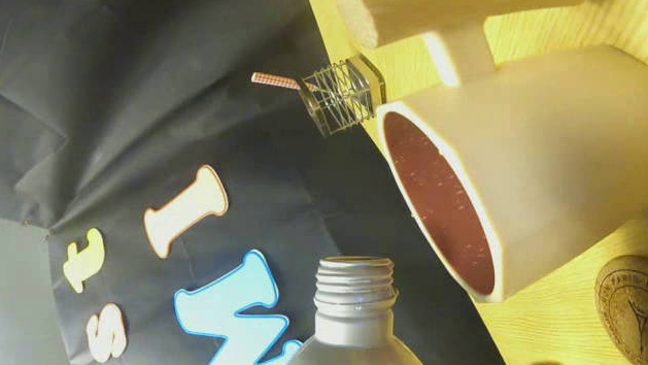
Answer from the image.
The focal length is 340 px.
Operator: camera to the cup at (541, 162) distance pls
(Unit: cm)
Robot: 6.6 centimetres
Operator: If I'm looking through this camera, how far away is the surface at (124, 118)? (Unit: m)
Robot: 0.854 metres
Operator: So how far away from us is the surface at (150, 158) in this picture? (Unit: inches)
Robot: 37.8 inches
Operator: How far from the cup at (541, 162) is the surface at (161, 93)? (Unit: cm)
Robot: 96.2 centimetres
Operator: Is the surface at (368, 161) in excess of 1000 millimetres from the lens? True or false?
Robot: false
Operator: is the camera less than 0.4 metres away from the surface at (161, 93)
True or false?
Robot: false
